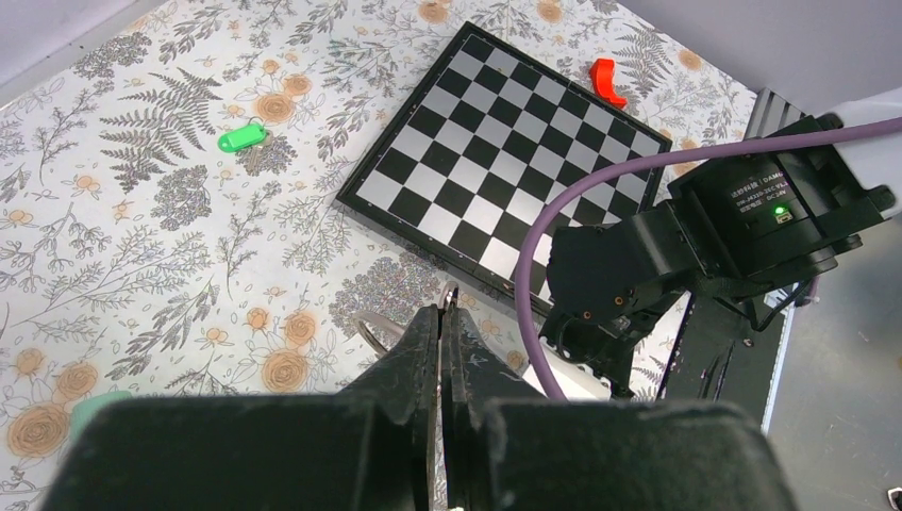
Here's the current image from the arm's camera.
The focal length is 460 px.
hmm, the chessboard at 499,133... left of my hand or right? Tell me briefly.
Should be right.
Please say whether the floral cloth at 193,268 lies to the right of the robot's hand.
no
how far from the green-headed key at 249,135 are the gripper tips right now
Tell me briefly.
Distance is 41.7 cm.
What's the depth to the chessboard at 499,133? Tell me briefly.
Roughly 53.9 cm.
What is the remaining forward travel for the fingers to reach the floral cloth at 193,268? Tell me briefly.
Around 18.2 cm forward.
